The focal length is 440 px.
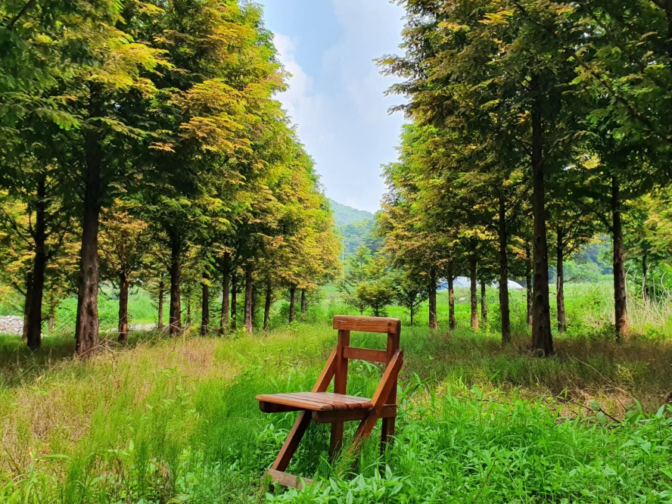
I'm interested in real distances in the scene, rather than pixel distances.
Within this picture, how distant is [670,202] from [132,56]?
933 cm

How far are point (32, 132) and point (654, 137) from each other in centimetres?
866

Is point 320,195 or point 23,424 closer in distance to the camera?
point 23,424

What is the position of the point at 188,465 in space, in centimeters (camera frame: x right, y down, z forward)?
(-106, 154, 316)

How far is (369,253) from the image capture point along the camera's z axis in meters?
36.7

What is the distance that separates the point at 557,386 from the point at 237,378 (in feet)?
14.1

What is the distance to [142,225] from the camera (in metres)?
12.0

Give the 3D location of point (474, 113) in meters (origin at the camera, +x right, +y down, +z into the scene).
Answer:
(2.87, -2.88, 9.06)

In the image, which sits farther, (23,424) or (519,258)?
(519,258)

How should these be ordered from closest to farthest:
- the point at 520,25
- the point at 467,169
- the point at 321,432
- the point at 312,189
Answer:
the point at 321,432 < the point at 520,25 < the point at 467,169 < the point at 312,189

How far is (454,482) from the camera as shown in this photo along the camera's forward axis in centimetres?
287

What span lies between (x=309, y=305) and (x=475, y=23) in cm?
2795

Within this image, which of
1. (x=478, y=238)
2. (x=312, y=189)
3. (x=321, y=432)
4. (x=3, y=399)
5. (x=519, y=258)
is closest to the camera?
(x=321, y=432)

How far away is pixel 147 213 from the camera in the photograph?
9.58 metres

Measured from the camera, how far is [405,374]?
6.68m

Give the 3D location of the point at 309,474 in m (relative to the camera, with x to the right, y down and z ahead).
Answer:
(-0.20, 1.71, 3.38)

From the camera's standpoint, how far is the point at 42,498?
2.58m

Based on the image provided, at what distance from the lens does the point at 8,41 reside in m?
4.77

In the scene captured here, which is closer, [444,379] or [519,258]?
[444,379]

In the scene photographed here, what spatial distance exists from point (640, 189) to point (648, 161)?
1.72 ft

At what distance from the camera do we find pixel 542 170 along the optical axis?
883cm

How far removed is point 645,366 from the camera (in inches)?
255

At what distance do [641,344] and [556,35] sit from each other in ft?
22.0
